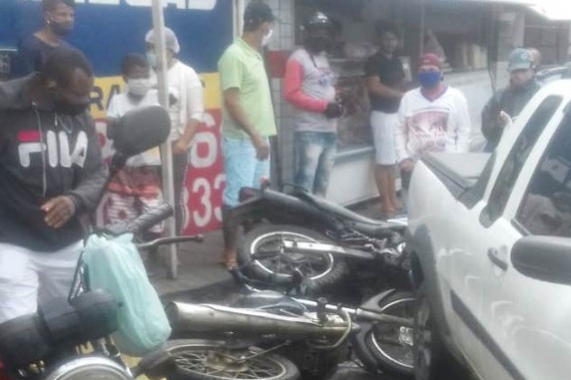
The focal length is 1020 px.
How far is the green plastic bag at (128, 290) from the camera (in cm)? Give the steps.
Edges: (95, 234), (146, 353)
Actual span ≈ 34.1 cm
Span in the image = √((146 - 95)² + (353 - 234)²) = 129 px
Distance from the camera = focal length · actual span / span in the image = 1020 · 34.1 / 129 = 269.6 cm
